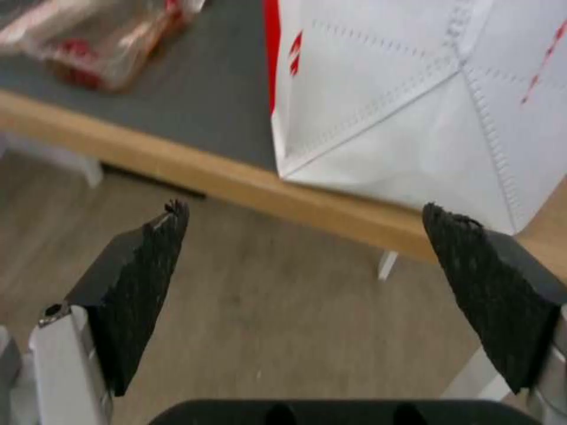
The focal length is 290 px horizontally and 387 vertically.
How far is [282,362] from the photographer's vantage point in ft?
3.409

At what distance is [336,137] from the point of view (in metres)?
0.216

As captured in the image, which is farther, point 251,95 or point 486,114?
point 251,95

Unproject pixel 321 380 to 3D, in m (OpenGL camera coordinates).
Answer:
(0.132, -0.446, -1.021)

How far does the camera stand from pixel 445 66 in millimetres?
174

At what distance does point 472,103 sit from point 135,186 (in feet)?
4.710

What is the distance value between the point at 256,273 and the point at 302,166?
99.2cm

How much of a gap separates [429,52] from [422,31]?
0.010m

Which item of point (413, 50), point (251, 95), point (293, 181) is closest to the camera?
point (413, 50)

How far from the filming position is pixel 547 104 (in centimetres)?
17.7

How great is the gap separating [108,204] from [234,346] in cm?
78.1

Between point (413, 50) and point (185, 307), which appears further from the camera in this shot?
point (185, 307)

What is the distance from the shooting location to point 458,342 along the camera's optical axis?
3.839ft

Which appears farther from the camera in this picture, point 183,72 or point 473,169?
point 183,72

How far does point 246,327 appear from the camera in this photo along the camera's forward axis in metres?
1.085

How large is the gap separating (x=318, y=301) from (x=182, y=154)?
982 mm

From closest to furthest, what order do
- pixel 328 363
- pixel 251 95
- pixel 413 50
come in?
pixel 413 50
pixel 251 95
pixel 328 363

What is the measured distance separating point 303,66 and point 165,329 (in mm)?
1033

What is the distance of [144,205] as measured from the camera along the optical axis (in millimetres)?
1318

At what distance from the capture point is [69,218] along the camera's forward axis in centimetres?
125.0

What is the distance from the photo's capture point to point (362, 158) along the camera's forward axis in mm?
218

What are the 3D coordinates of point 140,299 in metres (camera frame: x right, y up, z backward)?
(-0.045, -0.020, -0.090)

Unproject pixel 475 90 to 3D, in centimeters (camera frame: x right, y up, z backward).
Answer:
(11.8, 5.7, -17.6)
